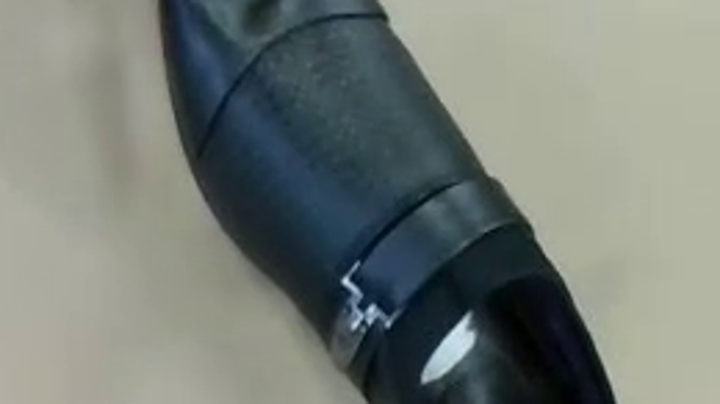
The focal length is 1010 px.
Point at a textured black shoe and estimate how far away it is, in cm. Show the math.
Position in the image: (336, 167)
Opposite edges: (273, 280), (470, 147)
Span in pixels = sqrt((470 - 273)^2 + (280 - 147)^2) = 238 px
Actual span: about 8.5 cm
Distance = focal length * actual span / span in pixels = 1010 * 8.5 / 238 = 36.1 cm
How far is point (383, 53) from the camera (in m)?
0.351
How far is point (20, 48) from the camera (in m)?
0.346
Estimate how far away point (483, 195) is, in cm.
34.2
